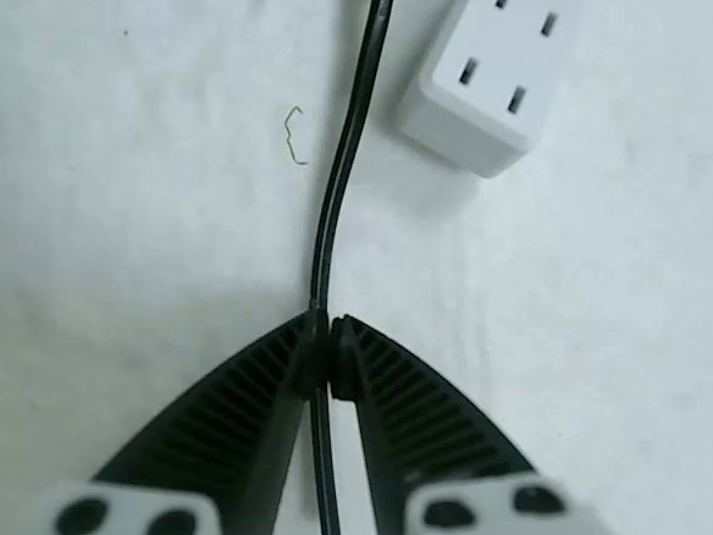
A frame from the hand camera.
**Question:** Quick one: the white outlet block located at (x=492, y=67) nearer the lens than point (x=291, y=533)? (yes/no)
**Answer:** Yes

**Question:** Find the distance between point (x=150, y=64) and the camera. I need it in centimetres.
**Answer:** About 12.9 cm

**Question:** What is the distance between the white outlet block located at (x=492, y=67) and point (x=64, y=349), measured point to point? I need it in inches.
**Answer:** About 4.4 in

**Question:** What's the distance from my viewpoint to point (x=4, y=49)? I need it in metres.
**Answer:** About 0.124 m

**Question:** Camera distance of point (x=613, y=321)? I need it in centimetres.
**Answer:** About 14.7 cm

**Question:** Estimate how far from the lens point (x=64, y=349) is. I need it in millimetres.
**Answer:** About 126 mm

